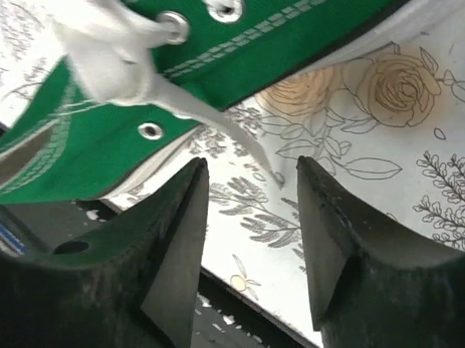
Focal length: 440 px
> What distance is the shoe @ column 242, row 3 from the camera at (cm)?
Close to 11.9 cm.
